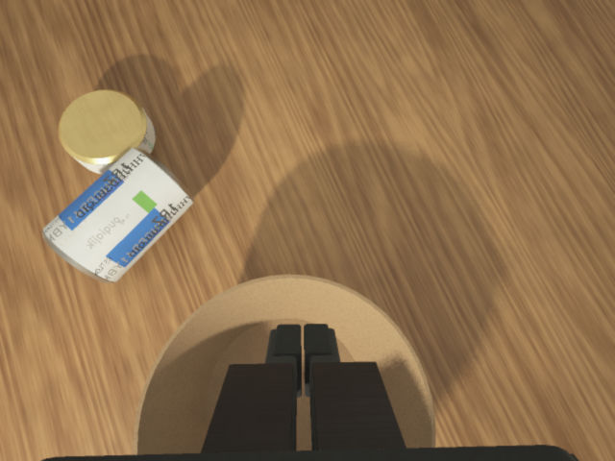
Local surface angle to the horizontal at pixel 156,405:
71°
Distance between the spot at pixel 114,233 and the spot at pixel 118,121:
131 mm
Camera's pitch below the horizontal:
74°
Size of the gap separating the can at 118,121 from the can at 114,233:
8 mm
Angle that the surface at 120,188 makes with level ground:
0°
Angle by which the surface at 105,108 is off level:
0°
